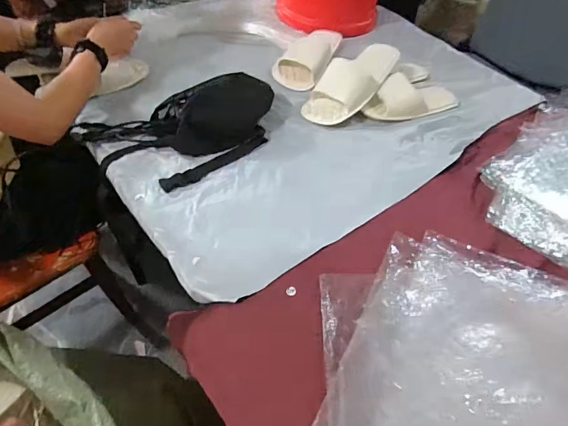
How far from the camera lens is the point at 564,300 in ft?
1.787

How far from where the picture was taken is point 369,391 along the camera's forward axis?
43.6 centimetres

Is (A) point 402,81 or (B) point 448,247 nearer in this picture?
(B) point 448,247

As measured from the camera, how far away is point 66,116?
0.724m

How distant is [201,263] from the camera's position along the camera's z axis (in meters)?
0.578

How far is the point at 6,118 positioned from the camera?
637 mm

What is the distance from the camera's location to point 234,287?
567mm

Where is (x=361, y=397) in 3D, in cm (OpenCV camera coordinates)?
(8.6, 20.5, 43.3)

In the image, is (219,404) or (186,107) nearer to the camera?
(219,404)

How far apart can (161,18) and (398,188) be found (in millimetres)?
816

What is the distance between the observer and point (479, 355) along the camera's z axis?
19.14 inches

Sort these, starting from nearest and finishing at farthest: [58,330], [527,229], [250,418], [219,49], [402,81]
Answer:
[250,418] < [527,229] < [402,81] < [219,49] < [58,330]

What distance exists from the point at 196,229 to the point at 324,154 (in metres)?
0.296

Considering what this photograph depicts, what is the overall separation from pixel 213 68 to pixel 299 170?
1.284 ft

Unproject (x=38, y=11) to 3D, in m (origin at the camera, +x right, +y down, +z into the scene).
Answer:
(-0.678, -0.558, 1.074)

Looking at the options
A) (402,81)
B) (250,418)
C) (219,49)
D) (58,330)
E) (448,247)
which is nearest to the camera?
(250,418)

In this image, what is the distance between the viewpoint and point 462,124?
874 mm

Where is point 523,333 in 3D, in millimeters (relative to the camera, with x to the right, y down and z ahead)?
(308, 155, 499)

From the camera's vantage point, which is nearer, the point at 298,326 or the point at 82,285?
the point at 298,326

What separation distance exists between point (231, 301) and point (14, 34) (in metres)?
0.789

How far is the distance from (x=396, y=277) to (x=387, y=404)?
0.538 ft

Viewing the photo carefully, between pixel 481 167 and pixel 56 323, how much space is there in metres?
1.300

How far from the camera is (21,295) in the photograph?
80.8cm
